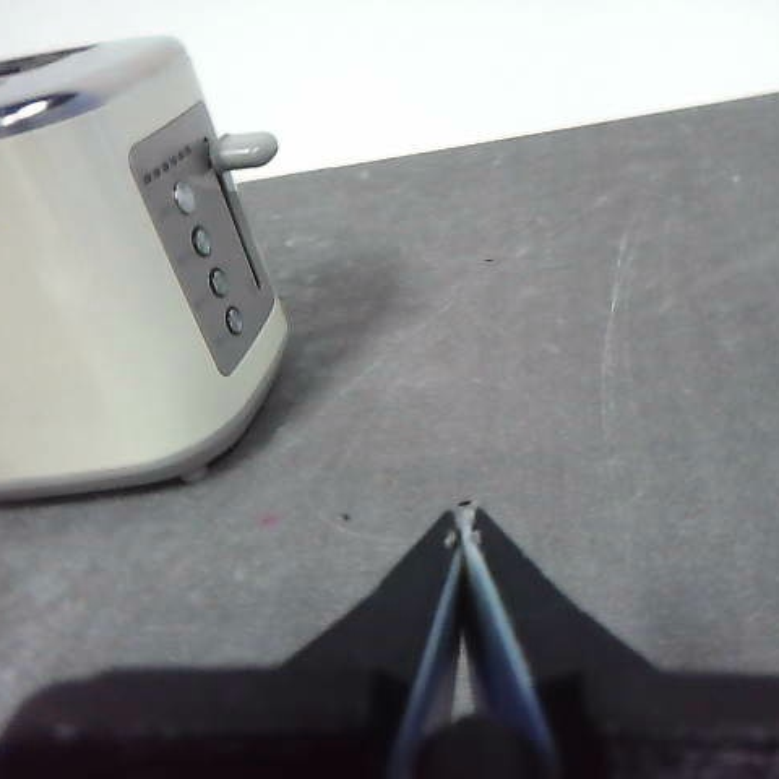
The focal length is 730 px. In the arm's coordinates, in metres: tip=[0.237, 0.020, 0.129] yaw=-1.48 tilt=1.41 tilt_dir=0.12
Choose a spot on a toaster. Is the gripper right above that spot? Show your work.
Toaster: at (85, 278)
Going straight down, the gripper lands: below the image
Offset right in the image ~ -0.151 m
Offset up in the image ~ 0.179 m
Image right, in the arm's axes = (cos(yaw), sin(yaw)) = (cos(-1.48), sin(-1.48)) = (0.091, -0.996)
Image up, in the arm's axes = (-sin(yaw), cos(yaw)) = (0.996, 0.091)
Move = offset right * image right + offset up * image up = -0.151 * (0.091, -0.996) + 0.179 * (0.996, 0.091) = (0.165, 0.167) m
Goal = tip + move = (0.237, 0.020) + (0.165, 0.167) = (0.402, 0.187) m
Length of the move = sqrt(0.165**2 + 0.167**2) = 0.235 m
Lined up (within 0.02 m)? 0.235 >= 0.02, so no
